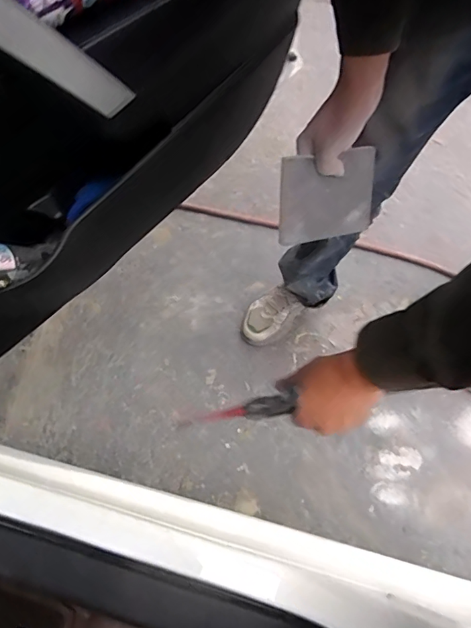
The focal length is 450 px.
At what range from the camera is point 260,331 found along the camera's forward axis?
1065 millimetres

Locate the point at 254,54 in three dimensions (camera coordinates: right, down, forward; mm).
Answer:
(27, -363, 630)

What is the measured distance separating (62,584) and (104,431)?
0.44 m

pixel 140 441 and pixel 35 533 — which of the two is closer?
pixel 35 533

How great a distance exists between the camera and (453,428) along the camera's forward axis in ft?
3.35

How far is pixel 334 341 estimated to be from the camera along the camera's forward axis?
106.6 cm

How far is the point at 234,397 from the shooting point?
1.04m

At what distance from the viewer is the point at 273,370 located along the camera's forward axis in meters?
1.06

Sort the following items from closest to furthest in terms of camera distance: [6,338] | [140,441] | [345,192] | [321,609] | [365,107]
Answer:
1. [365,107]
2. [345,192]
3. [321,609]
4. [6,338]
5. [140,441]

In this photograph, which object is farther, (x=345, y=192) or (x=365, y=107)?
(x=345, y=192)

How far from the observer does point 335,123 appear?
451mm

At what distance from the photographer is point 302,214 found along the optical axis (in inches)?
20.17

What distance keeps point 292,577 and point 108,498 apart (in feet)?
1.02

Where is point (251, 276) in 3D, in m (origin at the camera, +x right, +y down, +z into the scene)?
(0.041, -0.098, 1.164)

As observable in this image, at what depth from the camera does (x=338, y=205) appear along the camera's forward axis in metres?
0.53

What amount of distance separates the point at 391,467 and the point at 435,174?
77.1cm

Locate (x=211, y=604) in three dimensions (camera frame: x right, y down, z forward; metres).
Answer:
(-0.032, 0.380, 0.592)

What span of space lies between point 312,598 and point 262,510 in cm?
36.1

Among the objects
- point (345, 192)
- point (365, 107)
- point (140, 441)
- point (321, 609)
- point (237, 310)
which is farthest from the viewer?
point (237, 310)

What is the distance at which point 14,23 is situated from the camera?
14.98 inches

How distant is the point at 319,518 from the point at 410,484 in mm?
212

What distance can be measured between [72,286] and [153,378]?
43.0 centimetres

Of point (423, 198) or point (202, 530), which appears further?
point (423, 198)
